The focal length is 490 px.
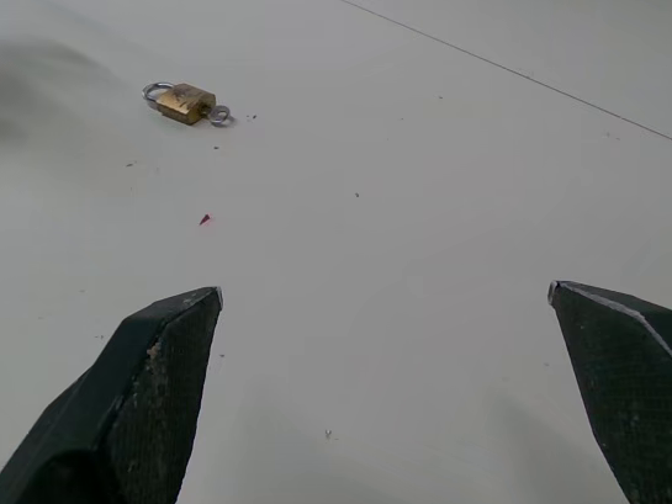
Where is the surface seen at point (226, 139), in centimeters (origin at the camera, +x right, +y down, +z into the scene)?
(-5.8, -5.9, 25.8)

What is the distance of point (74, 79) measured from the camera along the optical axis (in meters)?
0.290

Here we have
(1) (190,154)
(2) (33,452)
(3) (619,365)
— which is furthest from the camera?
(1) (190,154)

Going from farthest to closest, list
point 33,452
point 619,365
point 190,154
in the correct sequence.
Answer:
point 190,154
point 619,365
point 33,452

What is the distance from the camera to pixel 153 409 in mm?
68

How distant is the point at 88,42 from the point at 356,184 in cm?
22.1

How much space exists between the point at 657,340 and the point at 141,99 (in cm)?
28.2

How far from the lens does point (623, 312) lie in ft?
0.252

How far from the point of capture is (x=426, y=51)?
0.337 m

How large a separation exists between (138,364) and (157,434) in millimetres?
11

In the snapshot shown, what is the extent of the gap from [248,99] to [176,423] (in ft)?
0.784

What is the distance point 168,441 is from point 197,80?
0.265 metres

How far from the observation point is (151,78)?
0.967 ft

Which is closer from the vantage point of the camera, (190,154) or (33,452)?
(33,452)

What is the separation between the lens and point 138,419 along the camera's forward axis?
6.4 cm

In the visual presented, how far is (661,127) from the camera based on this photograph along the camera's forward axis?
0.944 ft

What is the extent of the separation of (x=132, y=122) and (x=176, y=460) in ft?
0.758

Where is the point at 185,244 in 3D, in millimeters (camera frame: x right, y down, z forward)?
(-63, -3, 206)

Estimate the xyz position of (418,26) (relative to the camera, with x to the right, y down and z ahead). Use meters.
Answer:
(0.063, -0.172, 0.370)

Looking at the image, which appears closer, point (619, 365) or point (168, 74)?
point (619, 365)

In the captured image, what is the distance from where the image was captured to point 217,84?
0.292m

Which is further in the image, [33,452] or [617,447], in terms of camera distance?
[617,447]

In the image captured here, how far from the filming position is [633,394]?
2.90 inches
